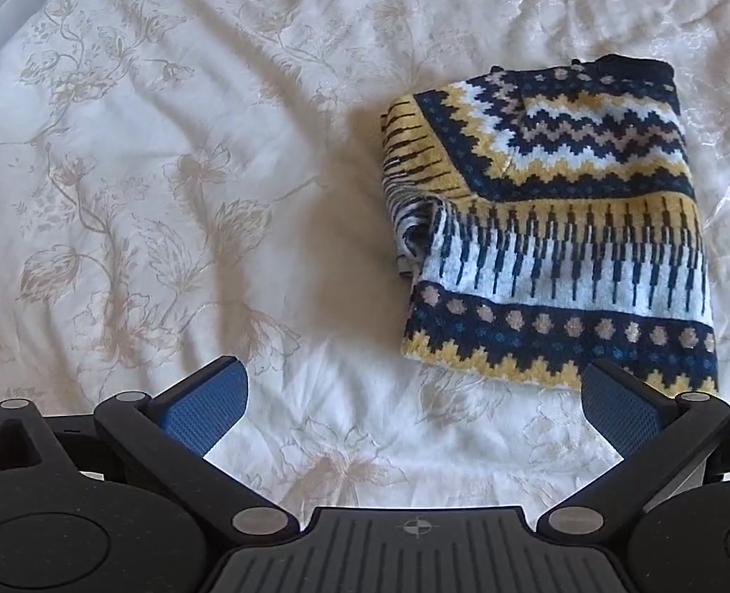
**Question:** Camera-to-pixel (534, 245) range? (in m) A rough figure will do. Format: JSON
**Answer:** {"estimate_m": 0.30}

**Question:** does the camera sit more than 1m from pixel (373, 77)
Format: JSON
**Answer:** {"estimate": false}

**Question:** Compare the depth of pixel (601, 518) and pixel (70, 128). Which is farther? Format: JSON
**Answer:** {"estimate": "pixel (70, 128)"}

**Question:** Give me the range from the camera to pixel (551, 431). (in m) A rough figure will do. Format: JSON
**Answer:** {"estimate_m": 0.28}

**Question:** Estimate the camera's range to pixel (328, 111). (in m) A rough figure will do. Format: JSON
**Answer:** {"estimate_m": 0.41}

**Question:** From this vantage point, how far off is pixel (119, 221)? (in m) A rough figure will do. Format: JSON
**Answer:** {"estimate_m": 0.38}

